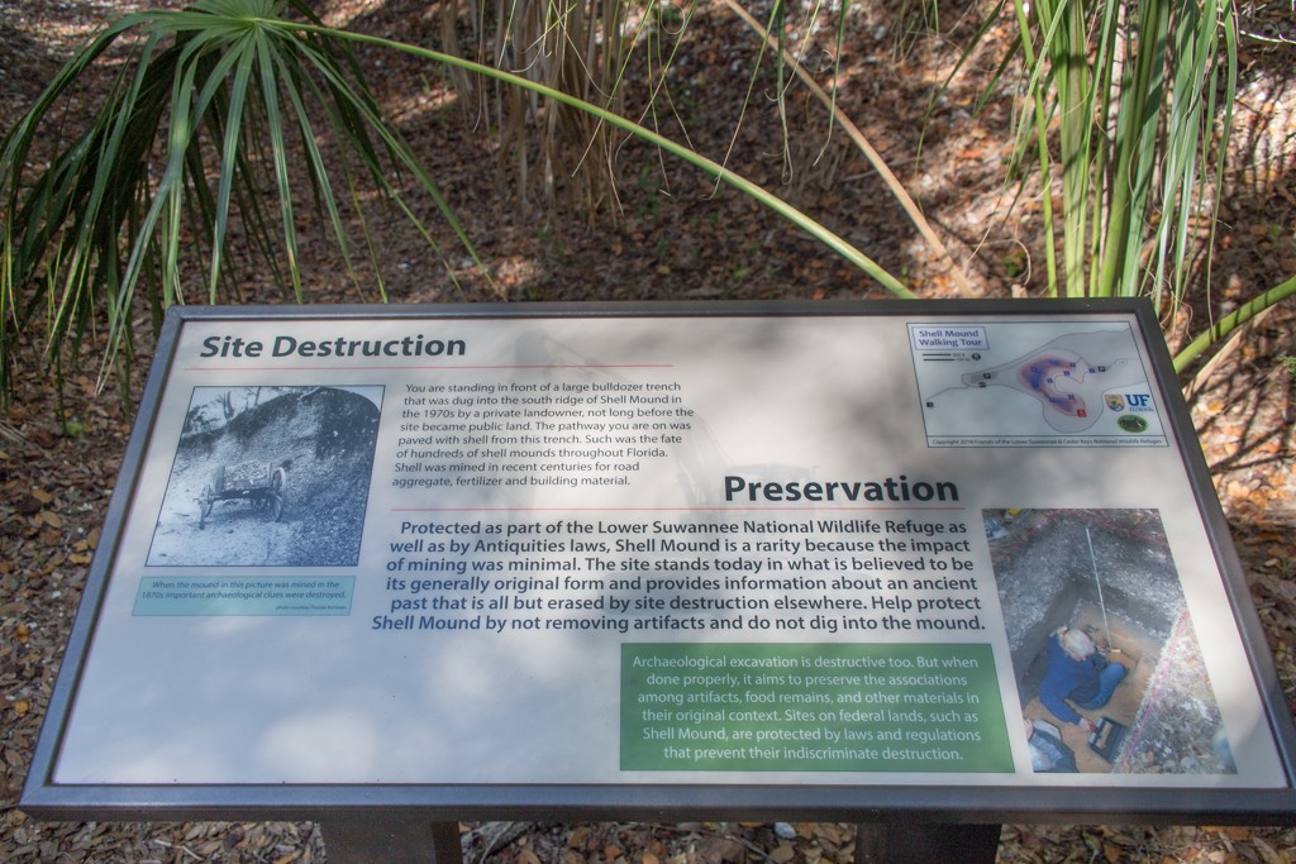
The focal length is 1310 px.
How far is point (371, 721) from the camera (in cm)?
100.7
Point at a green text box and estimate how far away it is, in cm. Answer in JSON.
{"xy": [811, 709], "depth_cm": 99.9}
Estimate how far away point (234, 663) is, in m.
1.031
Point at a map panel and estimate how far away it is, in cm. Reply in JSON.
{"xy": [1033, 386], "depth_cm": 116.6}
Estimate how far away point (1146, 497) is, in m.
1.091
